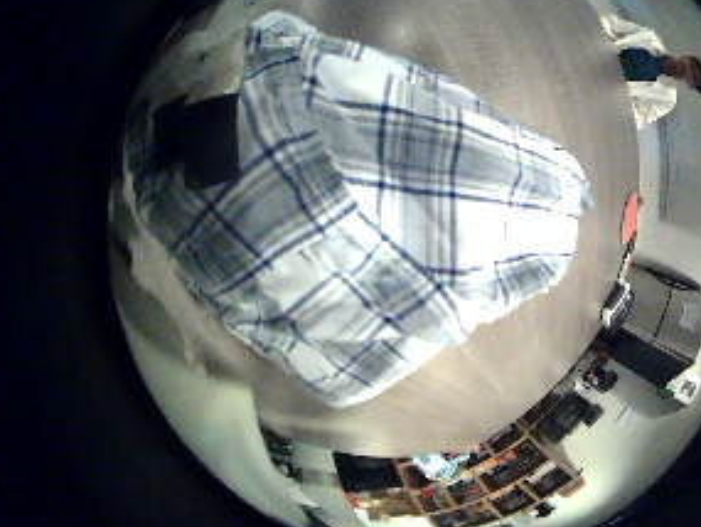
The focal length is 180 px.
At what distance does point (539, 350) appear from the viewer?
21.0cm

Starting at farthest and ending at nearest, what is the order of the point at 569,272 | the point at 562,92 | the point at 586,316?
1. the point at 586,316
2. the point at 569,272
3. the point at 562,92

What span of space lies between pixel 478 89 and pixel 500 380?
41.0 centimetres

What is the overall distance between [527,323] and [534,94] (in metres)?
0.29

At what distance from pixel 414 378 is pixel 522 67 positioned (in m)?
0.35

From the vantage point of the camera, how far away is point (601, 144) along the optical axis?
0.172 ft

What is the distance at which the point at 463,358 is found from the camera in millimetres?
184

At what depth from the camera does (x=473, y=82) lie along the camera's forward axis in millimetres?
74

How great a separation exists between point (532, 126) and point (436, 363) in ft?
0.89

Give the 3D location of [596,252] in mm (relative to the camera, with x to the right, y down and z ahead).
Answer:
(421, 10, 128)

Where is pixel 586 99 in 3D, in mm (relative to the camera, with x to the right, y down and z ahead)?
(287, -222, 33)

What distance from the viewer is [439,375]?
19.4cm

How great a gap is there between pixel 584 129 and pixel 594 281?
0.34 metres

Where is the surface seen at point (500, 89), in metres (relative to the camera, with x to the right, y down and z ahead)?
(0.105, -0.143, 0.072)

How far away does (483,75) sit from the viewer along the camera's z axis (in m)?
0.07

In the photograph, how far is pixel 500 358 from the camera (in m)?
0.20

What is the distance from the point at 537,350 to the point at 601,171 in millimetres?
350

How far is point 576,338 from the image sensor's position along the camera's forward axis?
0.24 meters

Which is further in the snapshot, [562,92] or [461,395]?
[461,395]

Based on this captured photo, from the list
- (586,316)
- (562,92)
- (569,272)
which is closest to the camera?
(562,92)

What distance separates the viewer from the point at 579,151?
0.07 metres

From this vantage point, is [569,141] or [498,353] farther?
[498,353]

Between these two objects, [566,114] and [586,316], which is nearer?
[566,114]
